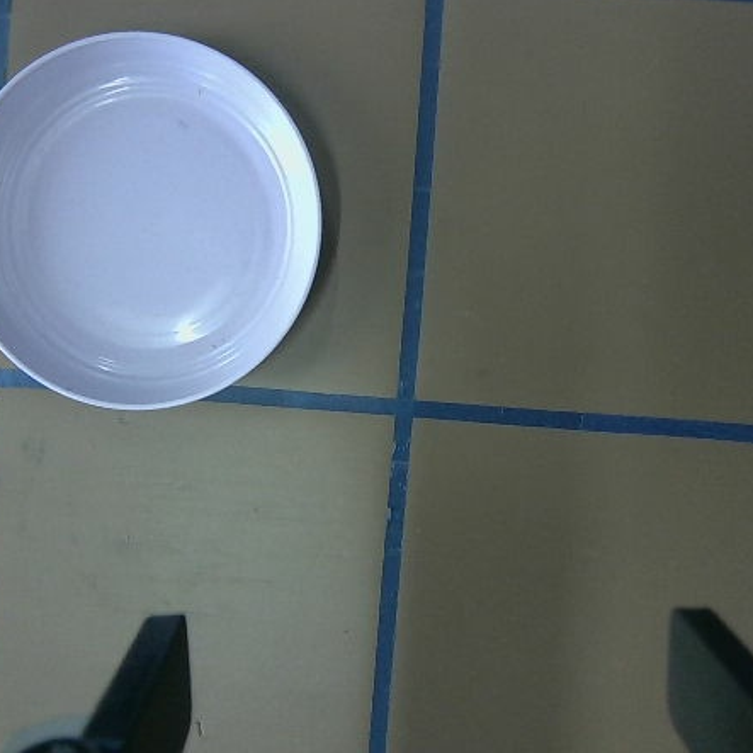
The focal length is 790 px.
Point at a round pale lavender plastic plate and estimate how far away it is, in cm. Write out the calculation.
Position in the image: (136, 213)
Opposite edges: (135, 33), (135, 407)
Apparent size = 407 − 33 = 374 px
True size ≈ 19.6 cm
Distance from the camera = focal length × true size / apparent size = 790 × 19.6 / 374 = 41.4 cm
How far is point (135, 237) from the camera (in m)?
0.436
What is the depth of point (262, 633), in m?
0.447
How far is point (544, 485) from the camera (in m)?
0.436
